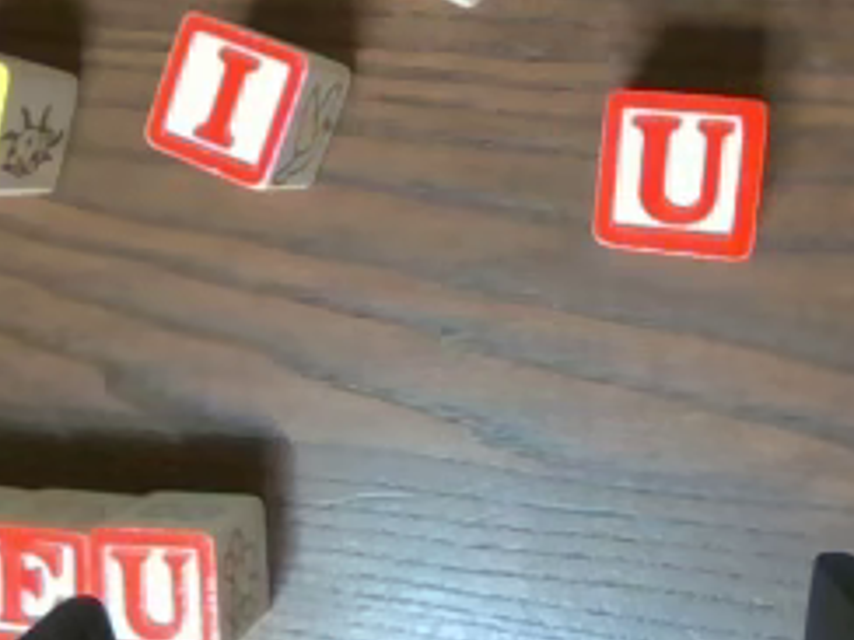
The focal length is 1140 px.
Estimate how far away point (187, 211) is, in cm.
27.2
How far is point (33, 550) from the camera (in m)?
0.25
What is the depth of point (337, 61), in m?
0.26
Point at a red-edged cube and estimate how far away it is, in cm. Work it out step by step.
Position in the image: (687, 141)
Edges: (599, 166), (759, 182)
Size in pixels = √((759 − 599)² + (182 − 166)²) = 161 px
Actual size ≈ 3.0 cm
Depth = focal length × actual size / size in pixels = 1140 × 3.0 / 161 = 21.2 cm
